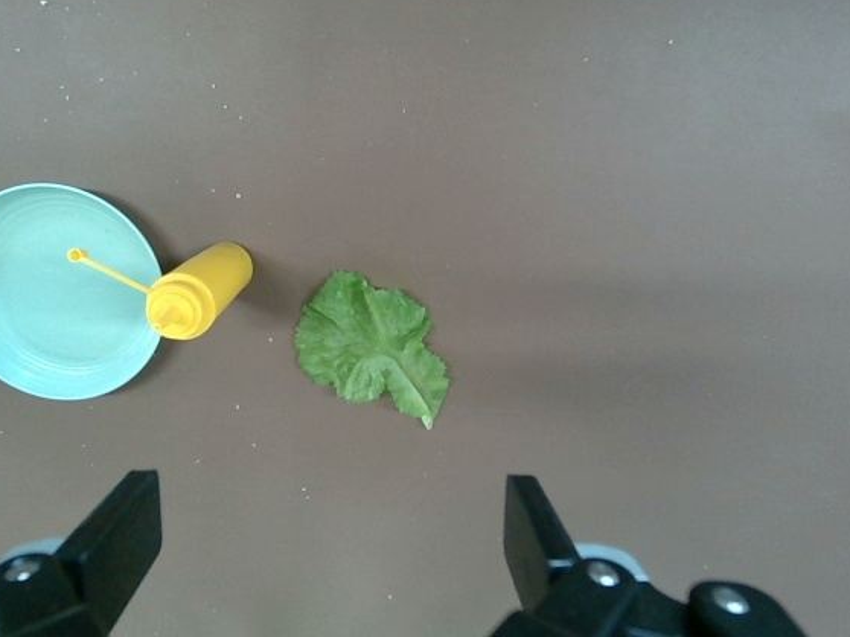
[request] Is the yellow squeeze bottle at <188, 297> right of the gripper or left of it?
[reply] Left.
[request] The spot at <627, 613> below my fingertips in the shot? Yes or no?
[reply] Yes.
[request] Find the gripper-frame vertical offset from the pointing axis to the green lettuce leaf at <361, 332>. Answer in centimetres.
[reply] Down by 3.8 centimetres.
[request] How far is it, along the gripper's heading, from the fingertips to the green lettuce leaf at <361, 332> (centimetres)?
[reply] ~37.7 centimetres.
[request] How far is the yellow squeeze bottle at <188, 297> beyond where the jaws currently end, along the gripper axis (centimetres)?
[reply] ~23.4 centimetres.
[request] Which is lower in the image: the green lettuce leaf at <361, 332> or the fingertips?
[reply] The fingertips.
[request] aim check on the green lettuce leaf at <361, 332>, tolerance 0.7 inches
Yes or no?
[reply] No.
